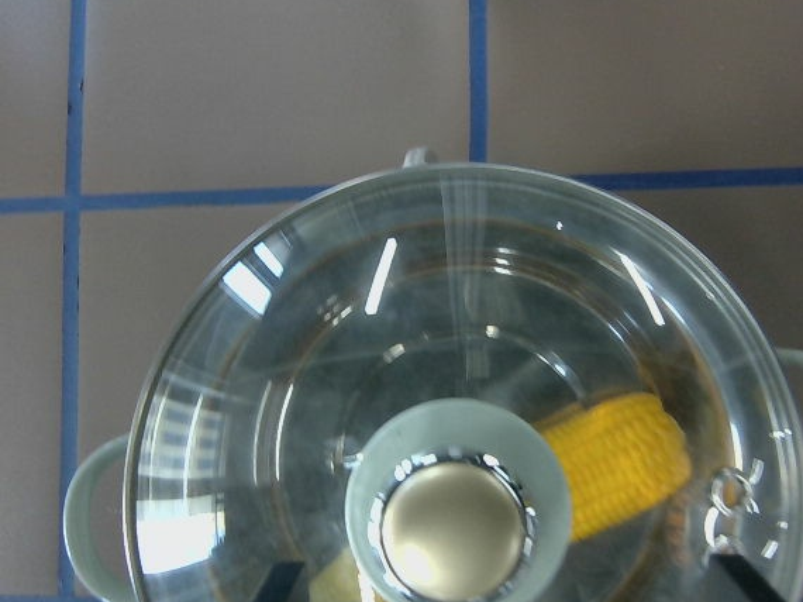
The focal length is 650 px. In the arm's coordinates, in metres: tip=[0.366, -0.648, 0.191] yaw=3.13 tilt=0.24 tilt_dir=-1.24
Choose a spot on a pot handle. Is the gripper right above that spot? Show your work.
Pot handle: at (117, 592)
Going straight down, the gripper lands at: (503, 567)
Error right in the picture: about -0.150 m
Error up in the picture: about -0.027 m
Picture right, in the arm's axes = (cos(yaw), sin(yaw)) = (cos(3.13), sin(3.13)) = (-1.000, 0.012)
Picture up, in the arm's axes = (-sin(yaw), cos(yaw)) = (-0.012, -1.000)
Move = error right * picture right + error up * picture up = -0.150 * (-1.000, 0.012) + (-0.027) * (-0.012, -1.000) = (0.150, 0.025) m
Goal = tip + move = (0.366, -0.648) + (0.150, 0.025) = (0.516, -0.623) m
Distance to move = sqrt(0.150^2 + 0.025^2) = 0.152 m
Lined up (within 0.02 m)? 0.152 >= 0.02, so no
